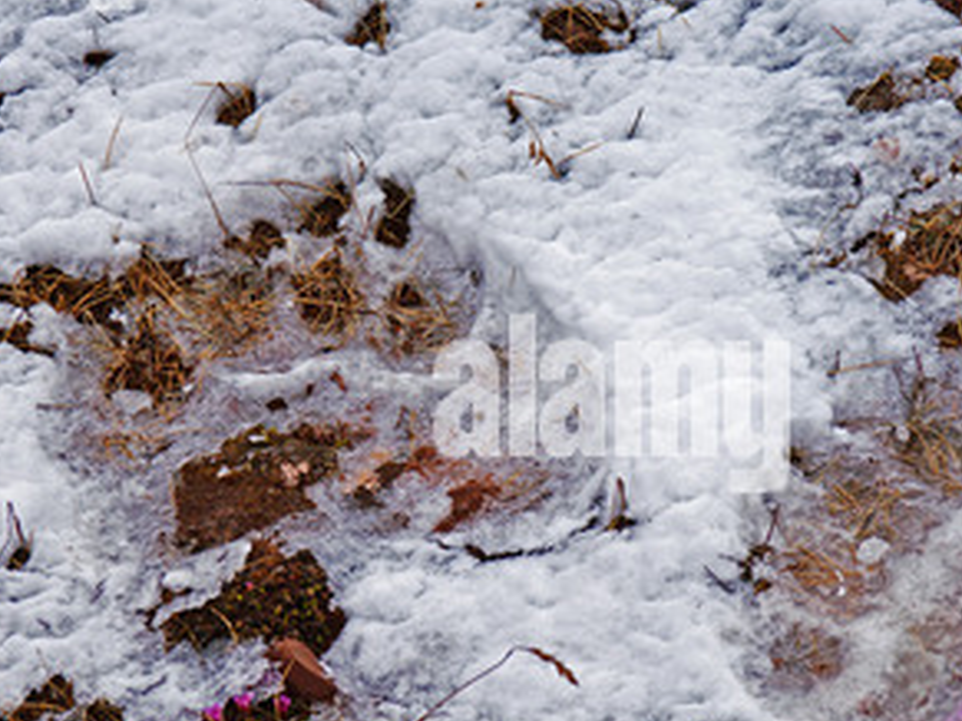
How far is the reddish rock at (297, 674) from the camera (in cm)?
305.3
